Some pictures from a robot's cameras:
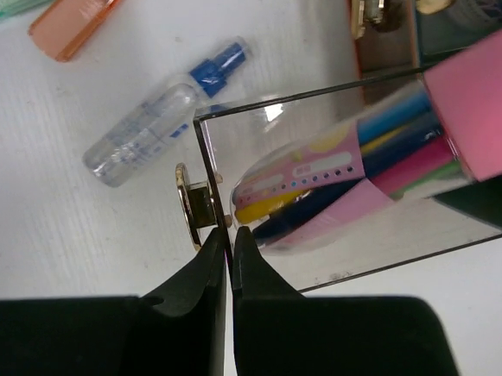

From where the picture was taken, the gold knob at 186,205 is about 6 inches away.
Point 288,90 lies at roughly 10 inches from the camera.
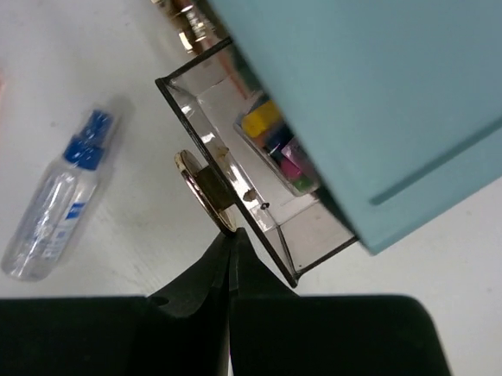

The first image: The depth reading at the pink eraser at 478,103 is 4 inches.
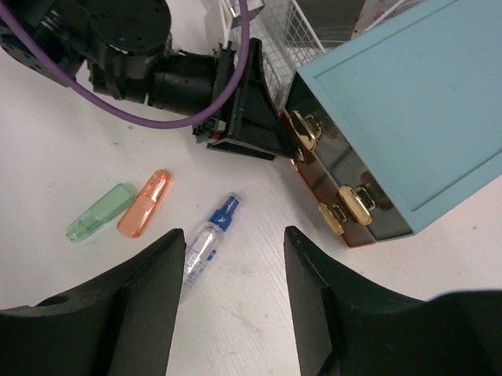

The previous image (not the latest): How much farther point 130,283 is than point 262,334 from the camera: 9 inches.
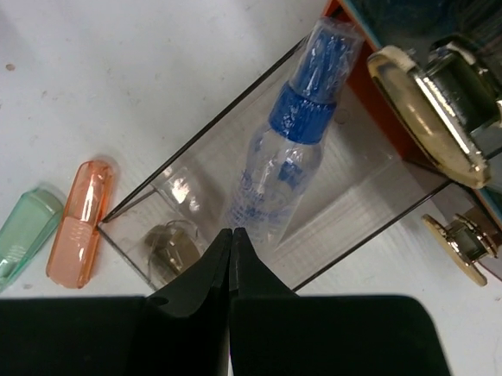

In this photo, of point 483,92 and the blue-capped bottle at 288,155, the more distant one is the blue-capped bottle at 288,155.
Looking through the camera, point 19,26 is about 8 inches away.
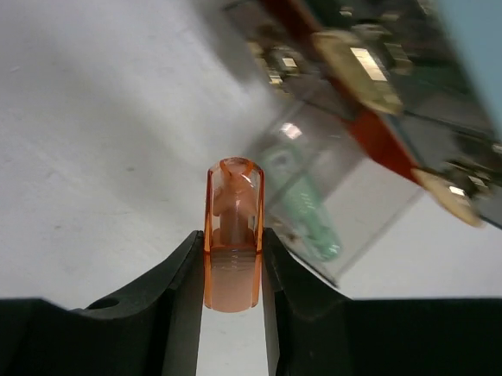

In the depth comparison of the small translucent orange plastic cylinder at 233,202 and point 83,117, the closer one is the small translucent orange plastic cylinder at 233,202.
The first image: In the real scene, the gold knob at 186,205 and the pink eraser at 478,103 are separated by 5 inches, point to point.
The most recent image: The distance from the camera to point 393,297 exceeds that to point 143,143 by 5 inches.
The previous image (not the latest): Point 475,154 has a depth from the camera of 3 inches.
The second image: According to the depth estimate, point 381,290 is 11 inches from the camera.
